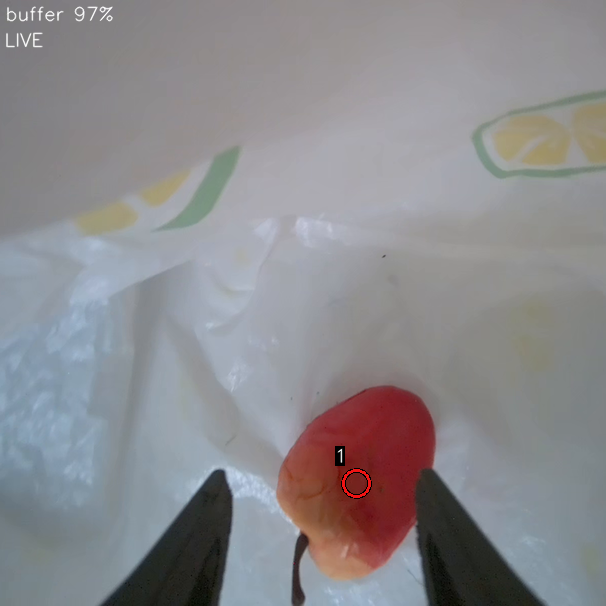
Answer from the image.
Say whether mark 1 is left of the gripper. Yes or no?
No

